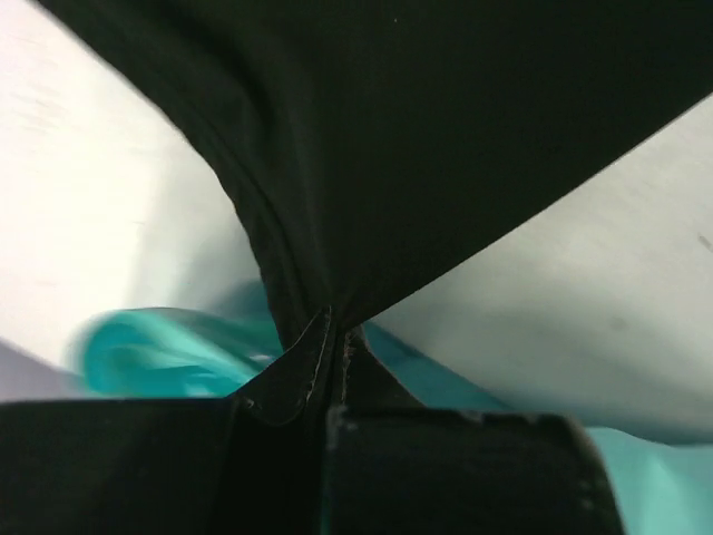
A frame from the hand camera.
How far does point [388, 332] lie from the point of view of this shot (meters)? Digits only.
0.253
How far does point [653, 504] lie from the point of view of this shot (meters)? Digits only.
0.164
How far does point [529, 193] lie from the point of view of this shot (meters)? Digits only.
0.193
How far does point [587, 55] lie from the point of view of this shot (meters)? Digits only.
0.163
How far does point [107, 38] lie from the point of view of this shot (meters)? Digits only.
0.204
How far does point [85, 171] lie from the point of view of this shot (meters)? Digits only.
0.248
